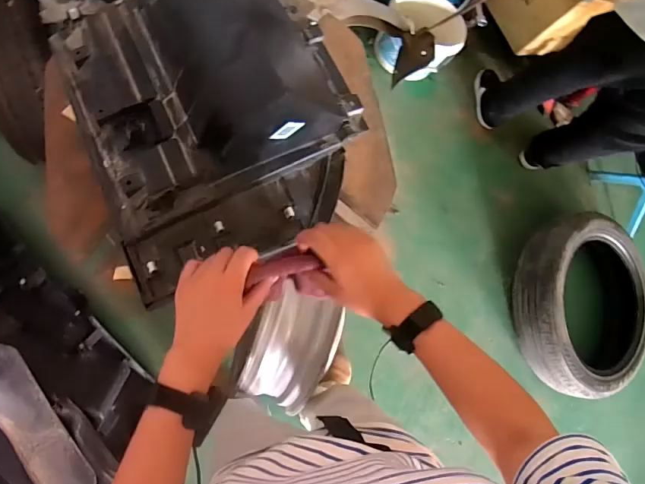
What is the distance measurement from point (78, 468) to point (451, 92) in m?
1.72

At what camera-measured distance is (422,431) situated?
4.662ft

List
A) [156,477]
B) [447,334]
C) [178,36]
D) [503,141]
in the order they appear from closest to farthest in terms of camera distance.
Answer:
[156,477] → [447,334] → [178,36] → [503,141]

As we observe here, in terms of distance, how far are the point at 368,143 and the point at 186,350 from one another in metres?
0.49

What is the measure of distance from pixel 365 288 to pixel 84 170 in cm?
47.2

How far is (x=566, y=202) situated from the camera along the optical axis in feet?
5.49

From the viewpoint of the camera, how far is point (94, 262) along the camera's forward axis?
4.085ft

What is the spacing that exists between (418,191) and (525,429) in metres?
1.29

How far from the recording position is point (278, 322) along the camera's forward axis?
38.24 inches

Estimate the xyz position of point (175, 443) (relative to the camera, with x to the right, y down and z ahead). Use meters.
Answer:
(-0.133, 0.185, 0.386)

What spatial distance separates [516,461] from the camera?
1.216 ft

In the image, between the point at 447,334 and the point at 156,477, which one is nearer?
the point at 156,477

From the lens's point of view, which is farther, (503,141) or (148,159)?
(503,141)

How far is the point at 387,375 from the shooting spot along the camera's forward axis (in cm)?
151.5

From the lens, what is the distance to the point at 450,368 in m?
0.45

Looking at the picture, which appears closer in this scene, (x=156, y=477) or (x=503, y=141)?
(x=156, y=477)

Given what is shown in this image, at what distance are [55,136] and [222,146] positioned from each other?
0.999 feet

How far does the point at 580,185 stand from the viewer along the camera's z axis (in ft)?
5.68

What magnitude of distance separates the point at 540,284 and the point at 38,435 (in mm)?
1524

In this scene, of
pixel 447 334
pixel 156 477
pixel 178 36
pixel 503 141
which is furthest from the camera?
pixel 503 141

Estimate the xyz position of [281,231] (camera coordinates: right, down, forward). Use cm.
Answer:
(-5.7, -1.5, 64.8)

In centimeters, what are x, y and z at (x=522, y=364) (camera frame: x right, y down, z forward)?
(68.9, 36.9, 144.3)

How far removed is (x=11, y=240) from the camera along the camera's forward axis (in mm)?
1149
